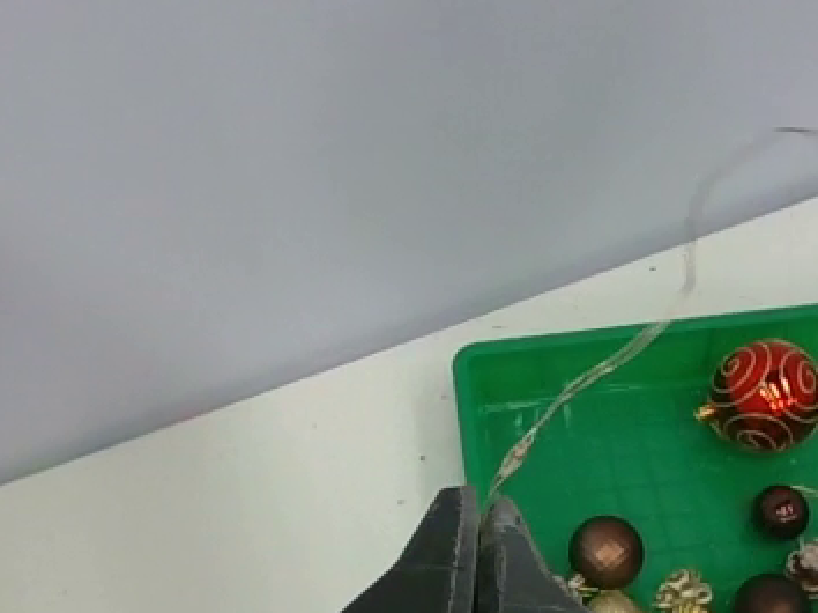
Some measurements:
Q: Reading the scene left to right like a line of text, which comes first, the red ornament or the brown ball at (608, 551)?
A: the brown ball
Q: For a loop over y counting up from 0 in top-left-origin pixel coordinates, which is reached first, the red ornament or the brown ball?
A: the red ornament
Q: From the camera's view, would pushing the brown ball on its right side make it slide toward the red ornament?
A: no
